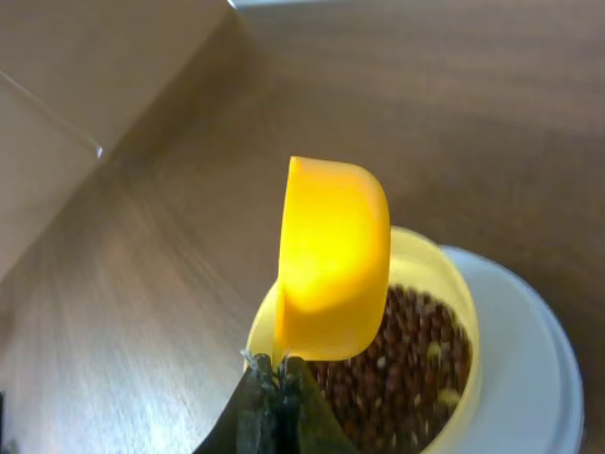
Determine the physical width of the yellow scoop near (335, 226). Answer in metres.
I'd say 0.029 metres.
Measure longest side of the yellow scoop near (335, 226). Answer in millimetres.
It comes to about 58 millimetres.
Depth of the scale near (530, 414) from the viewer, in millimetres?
The scale near (530, 414) sits about 171 millimetres away.
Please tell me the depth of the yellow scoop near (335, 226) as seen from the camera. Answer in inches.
It's roughly 4.3 inches from the lens.
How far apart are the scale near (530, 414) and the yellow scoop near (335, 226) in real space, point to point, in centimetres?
Estimated: 13.5 centimetres.
